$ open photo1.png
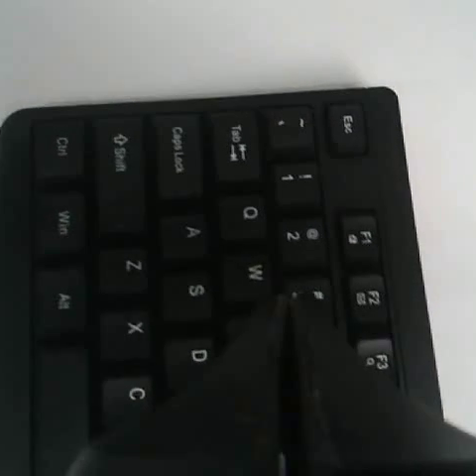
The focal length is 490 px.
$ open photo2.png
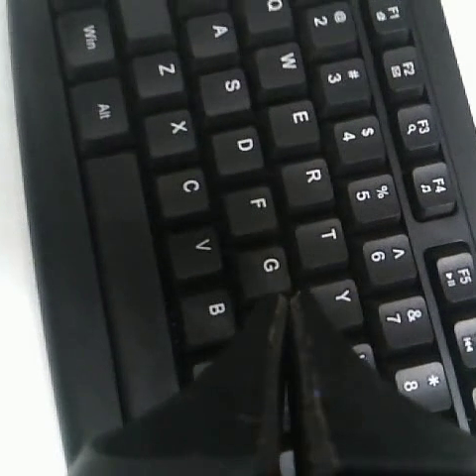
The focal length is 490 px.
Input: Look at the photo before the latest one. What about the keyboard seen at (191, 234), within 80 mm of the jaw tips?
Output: yes
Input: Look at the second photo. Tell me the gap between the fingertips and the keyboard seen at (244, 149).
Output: ~64 mm
